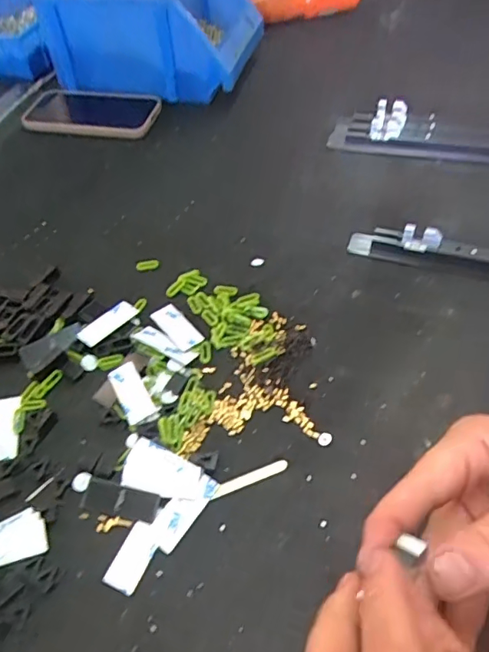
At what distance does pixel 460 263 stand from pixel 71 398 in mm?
323

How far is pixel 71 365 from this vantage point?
373 mm

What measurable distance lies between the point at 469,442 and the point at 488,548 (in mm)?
54

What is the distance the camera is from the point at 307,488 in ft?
1.02

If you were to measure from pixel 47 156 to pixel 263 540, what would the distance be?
47.4cm

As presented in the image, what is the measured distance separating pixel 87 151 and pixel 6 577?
1.437 ft

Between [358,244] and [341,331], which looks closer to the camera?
[341,331]

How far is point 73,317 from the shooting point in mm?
400

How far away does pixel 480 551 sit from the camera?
0.20m

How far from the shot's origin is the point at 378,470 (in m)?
0.32

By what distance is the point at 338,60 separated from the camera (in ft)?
2.73

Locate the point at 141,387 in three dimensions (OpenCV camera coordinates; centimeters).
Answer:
(-7.5, 4.5, 35.3)

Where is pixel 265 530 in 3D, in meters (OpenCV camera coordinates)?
(0.013, 0.124, 0.296)

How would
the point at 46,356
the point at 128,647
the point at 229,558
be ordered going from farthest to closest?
the point at 46,356 > the point at 229,558 > the point at 128,647

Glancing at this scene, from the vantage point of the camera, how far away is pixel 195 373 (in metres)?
0.37

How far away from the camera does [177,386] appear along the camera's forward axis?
359 mm

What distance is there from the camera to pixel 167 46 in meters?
0.56

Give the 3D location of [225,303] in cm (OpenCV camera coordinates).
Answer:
(-1.6, -1.8, 40.4)

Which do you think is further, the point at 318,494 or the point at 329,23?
the point at 329,23

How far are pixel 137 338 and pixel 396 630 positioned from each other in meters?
0.27

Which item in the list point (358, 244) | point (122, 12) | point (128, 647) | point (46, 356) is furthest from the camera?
point (122, 12)

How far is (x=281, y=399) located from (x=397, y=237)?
180 millimetres

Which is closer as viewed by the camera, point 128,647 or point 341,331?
point 128,647
